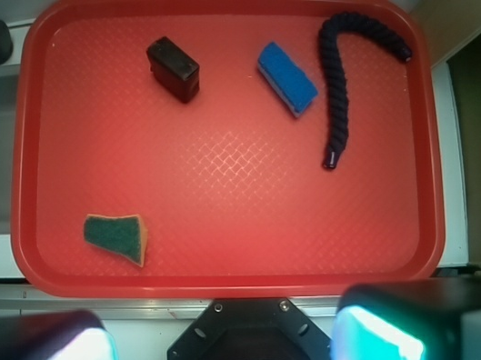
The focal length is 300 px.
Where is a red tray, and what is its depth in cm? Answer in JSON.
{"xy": [225, 181], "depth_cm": 28.7}
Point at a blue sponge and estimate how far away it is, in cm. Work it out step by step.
Pixel: (285, 78)
Edge pixels: (263, 49), (308, 106)
Size in the image = sqrt((308 - 263)^2 + (106 - 49)^2) = 73 px
Actual size ≈ 7.2 cm
Depth = focal length * actual size / size in the image = 300 * 7.2 / 73 = 29.6 cm
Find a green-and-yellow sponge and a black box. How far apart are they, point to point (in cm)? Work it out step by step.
Green-and-yellow sponge: pixel (116, 236), depth ≈ 26.7 cm
Black box: pixel (172, 67), depth ≈ 25.1 cm
Offset in the image plane ≈ 15.4 cm
Depth offset = 26.7 - 25.1 = 1.6 cm
Total distance = sqrt(offset in the image plane^2 + depth offset^2) = sqrt(15.4^2 + 1.6^2) = 15.5 cm
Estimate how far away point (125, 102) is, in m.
0.288
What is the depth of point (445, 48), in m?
0.273
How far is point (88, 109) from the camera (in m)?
0.287
